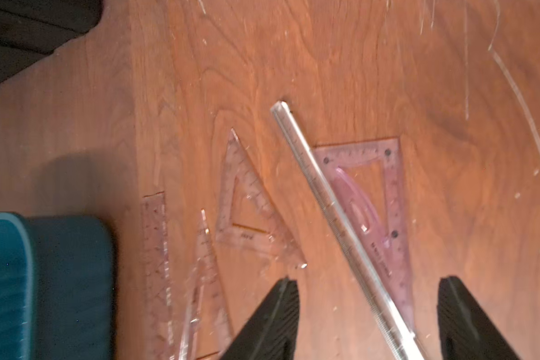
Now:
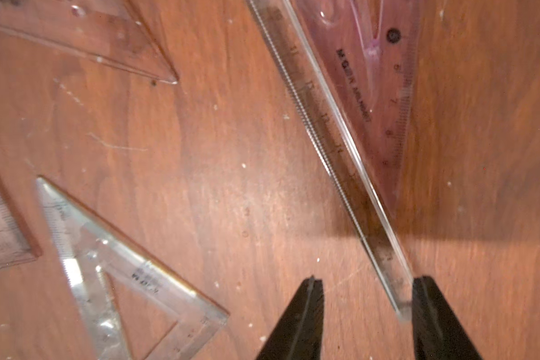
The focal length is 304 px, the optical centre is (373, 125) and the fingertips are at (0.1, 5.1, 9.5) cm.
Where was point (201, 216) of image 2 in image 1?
[316, 342]
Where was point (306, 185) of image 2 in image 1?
[364, 320]
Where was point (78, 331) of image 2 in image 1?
out of view
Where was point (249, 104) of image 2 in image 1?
[336, 274]
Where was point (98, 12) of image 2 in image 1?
[278, 238]
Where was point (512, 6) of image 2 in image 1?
[446, 214]
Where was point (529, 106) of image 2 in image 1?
[472, 264]
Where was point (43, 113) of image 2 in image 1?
[253, 286]
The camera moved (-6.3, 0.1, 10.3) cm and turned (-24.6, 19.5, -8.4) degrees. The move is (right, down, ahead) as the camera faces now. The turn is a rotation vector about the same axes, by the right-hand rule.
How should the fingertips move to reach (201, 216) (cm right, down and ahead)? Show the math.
Same point in image 1: (316, 342)
Lens distortion: small, but non-square pixels can throw off triangulation
Depth by eye ≈ 11.0 cm
Right of the camera ≈ -6.2 cm
Down from the camera ≈ 3.1 cm
From the fingertips = (right, down, depth) - fingertips = (-6.2, 3.1, 11.0) - (0.1, 5.1, 9.5) = (-6.3, -2.0, 1.5) cm
Is that point where the fingertips would close? no
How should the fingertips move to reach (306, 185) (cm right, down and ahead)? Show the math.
Same point in image 1: (364, 320)
Lens distortion: small
Corrected for the turn = (364, 320) rotated by (24.6, -19.5, 8.4) degrees = (246, 165)
Disparity in x = 246 - 306 = -60 px
Pixels from centre = 246 - 373 = -127 px
Depth = (focal length · move right - pixels from centre · move ahead) / disparity = (304 · (-6.3) - (-127) · 10.3) / (-60) = (-1915.2 - (-1308.1)) / (-60) = -607.1 / (-60) = 10.1 cm
Right of the camera = (x - centre x) · depth / focal length = (306 - 373) · 10.1 / 304 = -2.2 cm
Down from the camera = (y - centre y) · depth / focal length = (185 - 125) · 10.1 / 304 = 2.0 cm
From the fingertips = (right, down, depth) - fingertips = (-2.2, 2.0, 10.1) - (0.1, 5.1, 9.5) = (-2.3, -3.1, 0.6) cm
Is that point where the fingertips would close? no
